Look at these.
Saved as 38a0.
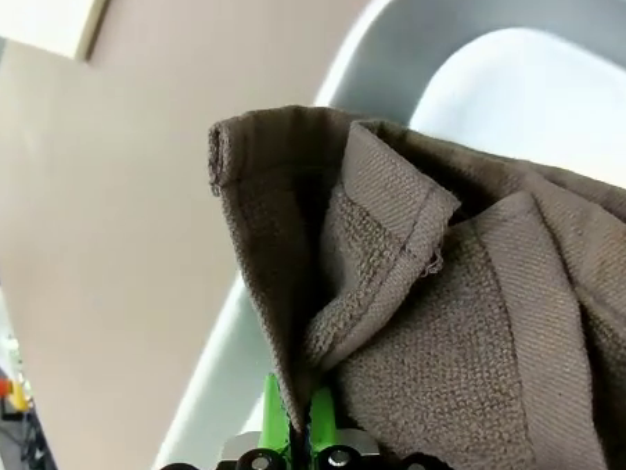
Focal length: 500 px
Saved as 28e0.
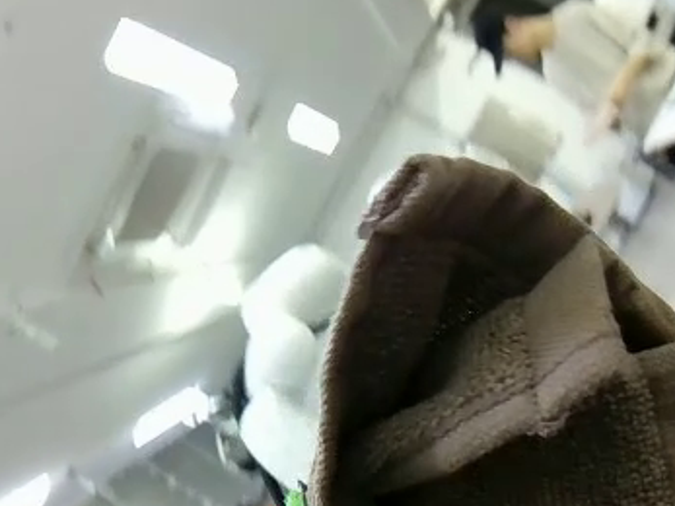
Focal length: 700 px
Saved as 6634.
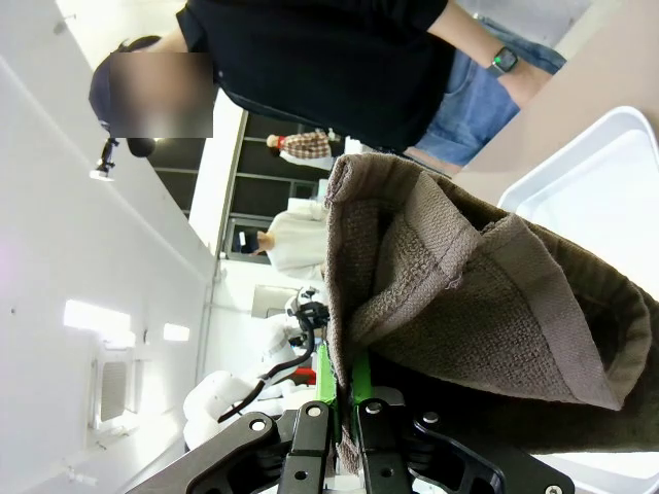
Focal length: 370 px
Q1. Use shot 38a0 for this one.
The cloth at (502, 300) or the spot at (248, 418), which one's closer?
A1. The cloth at (502, 300) is closer to the camera.

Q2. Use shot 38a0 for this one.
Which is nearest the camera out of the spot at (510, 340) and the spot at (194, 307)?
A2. The spot at (510, 340) sits closer.

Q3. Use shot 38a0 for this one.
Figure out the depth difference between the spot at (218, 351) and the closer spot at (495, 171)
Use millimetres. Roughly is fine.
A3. 52 millimetres behind.

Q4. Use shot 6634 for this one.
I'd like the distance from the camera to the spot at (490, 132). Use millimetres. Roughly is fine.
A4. Estimated at 695 millimetres.

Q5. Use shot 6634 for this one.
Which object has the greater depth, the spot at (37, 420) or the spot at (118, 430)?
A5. I'd go with the spot at (118, 430).

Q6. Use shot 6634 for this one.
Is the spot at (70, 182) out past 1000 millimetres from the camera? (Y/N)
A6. Y

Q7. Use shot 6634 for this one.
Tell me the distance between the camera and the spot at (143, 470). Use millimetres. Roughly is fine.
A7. That's 2848 millimetres.

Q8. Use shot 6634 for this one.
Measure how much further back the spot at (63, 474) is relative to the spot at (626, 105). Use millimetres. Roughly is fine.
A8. My estimate is 1377 millimetres.

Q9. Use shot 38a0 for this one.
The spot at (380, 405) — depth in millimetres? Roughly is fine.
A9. Around 118 millimetres.

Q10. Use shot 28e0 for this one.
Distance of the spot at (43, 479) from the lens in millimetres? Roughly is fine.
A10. Looks like 3205 millimetres.

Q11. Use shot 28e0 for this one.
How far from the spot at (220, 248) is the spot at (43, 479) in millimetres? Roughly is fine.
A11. My estimate is 1597 millimetres.

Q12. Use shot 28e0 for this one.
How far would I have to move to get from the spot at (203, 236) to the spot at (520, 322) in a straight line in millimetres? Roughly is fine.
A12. approx 3666 millimetres

